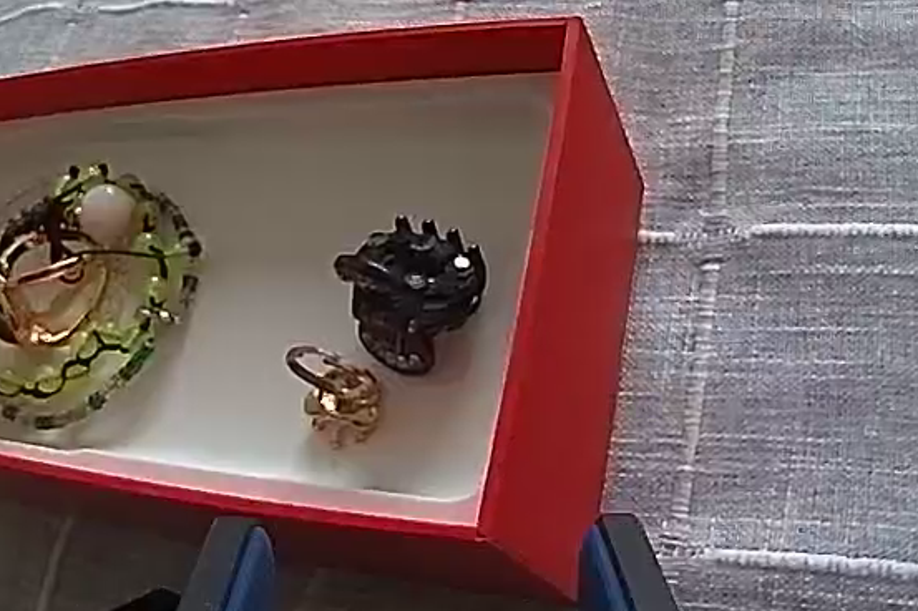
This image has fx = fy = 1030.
Given the black ornament and the red box, return the one closer to the camera. Answer in a sentence. That's the black ornament.
Give your best guess for how wide the black ornament is. Tell me briefly. Probably around 2.2 cm.
